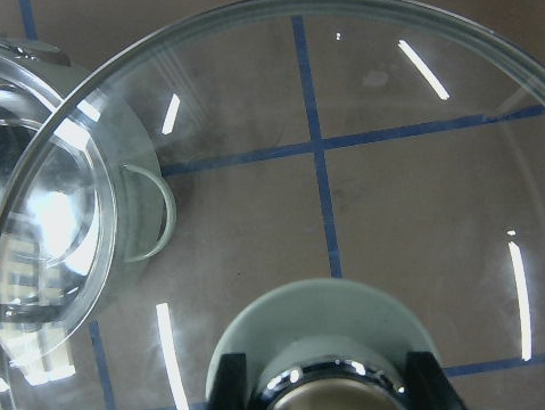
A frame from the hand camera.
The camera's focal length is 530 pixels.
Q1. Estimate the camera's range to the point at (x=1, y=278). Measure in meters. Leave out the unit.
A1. 0.192

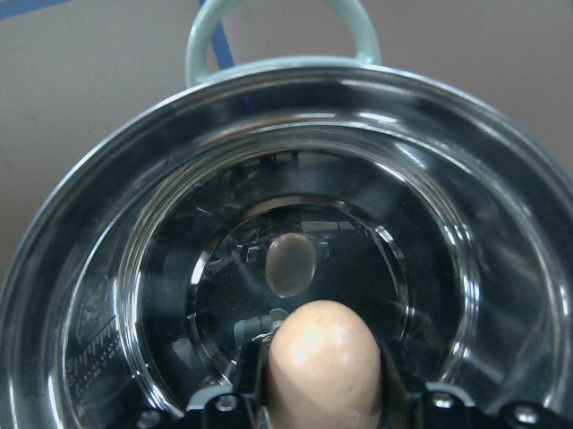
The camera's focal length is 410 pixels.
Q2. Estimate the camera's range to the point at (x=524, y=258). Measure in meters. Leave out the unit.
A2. 0.183

